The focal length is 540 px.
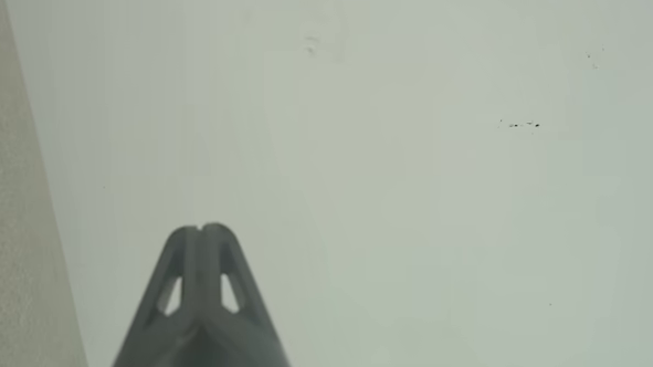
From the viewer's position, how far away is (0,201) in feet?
0.884

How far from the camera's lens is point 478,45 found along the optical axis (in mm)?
530

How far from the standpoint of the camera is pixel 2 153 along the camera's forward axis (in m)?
0.273

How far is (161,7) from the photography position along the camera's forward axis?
47.8 centimetres
